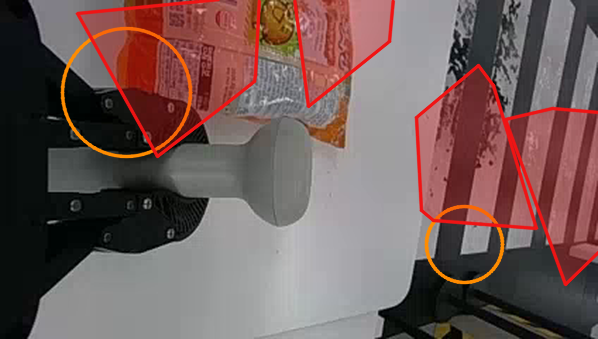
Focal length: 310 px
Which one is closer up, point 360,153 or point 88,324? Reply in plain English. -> Looking at point 360,153 and point 88,324, what sits nearer the lens is point 88,324.
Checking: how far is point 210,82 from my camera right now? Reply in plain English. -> Point 210,82 has a depth from the camera of 9.6 inches.
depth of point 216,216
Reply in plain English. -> From the lens, point 216,216 is about 12.6 inches away.
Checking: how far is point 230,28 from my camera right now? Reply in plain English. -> The range from the camera to point 230,28 is 9.6 inches.
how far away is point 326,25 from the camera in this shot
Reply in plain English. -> Measured from the camera, point 326,25 is 11.7 inches away.
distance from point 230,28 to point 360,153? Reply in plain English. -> Straight-line distance, point 230,28 to point 360,153: 9.7 inches.
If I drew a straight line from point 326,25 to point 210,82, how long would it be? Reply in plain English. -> Measured point to point, point 326,25 and point 210,82 are 5.2 inches apart.
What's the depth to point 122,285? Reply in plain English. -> The camera's distance to point 122,285 comes out to 10.9 inches.
